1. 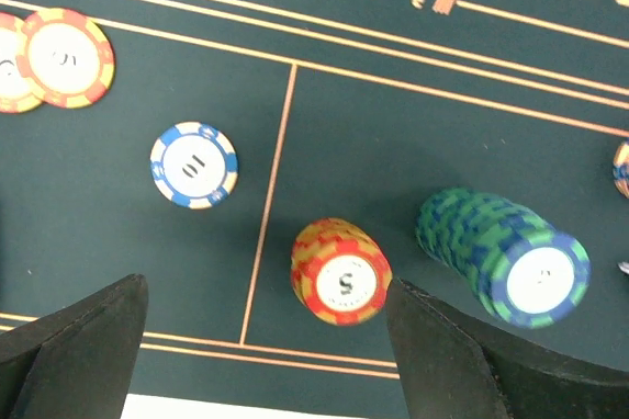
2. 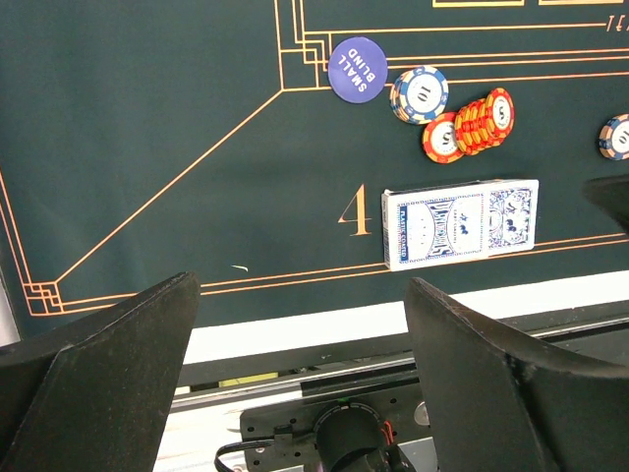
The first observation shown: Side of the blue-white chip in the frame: left.
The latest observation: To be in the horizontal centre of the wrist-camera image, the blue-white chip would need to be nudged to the left.
